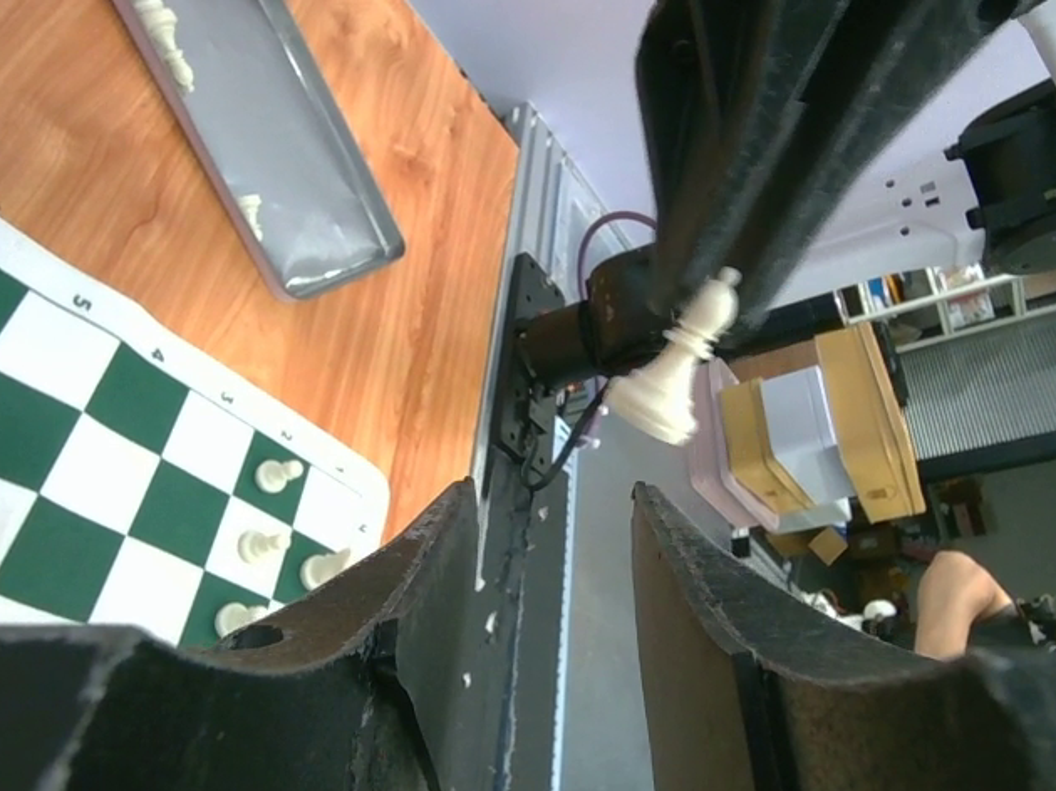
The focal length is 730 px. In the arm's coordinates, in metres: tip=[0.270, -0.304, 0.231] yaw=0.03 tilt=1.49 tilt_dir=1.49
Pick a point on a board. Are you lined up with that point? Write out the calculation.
Board: at (57, 443)
Going straight down, the gripper lands at: (52, 637)
Offset right in the picture: about -0.024 m
Offset up in the picture: about 0.069 m
Picture right, in the arm's axes = (cos(yaw), sin(yaw)) = (cos(0.03), sin(0.03)) = (1.000, 0.030)
Picture up, in the arm's axes = (-sin(yaw), cos(yaw)) = (-0.030, 1.000)
Move = offset right * picture right + offset up * picture up = -0.024 * (1.000, 0.030) + 0.069 * (-0.030, 1.000) = (-0.026, 0.068) m
Target = tip + move = (0.270, -0.304) + (-0.026, 0.068) = (0.244, -0.236) m
Length of the move = sqrt((-0.026)^2 + 0.068^2) = 0.073 m
Lined up (within 0.02 m)? 0.073 >= 0.02, so no
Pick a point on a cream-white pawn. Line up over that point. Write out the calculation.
Cream-white pawn: at (279, 473)
Going straight down, the gripper lands at: (52, 637)
Offset right in the picture: about 0.073 m
Offset up in the picture: about 0.095 m
Picture right, in the arm's axes = (cos(yaw), sin(yaw)) = (cos(0.03), sin(0.03)) = (1.000, 0.030)
Picture up, in the arm's axes = (-sin(yaw), cos(yaw)) = (-0.030, 1.000)
Move = offset right * picture right + offset up * picture up = 0.073 * (1.000, 0.030) + 0.095 * (-0.030, 1.000) = (0.070, 0.097) m
Target = tip + move = (0.270, -0.304) + (0.070, 0.097) = (0.340, -0.207) m
Length of the move = sqrt(0.070^2 + 0.097^2) = 0.120 m
Lined up before moving (within 0.02 m)? 0.120 >= 0.02, so no
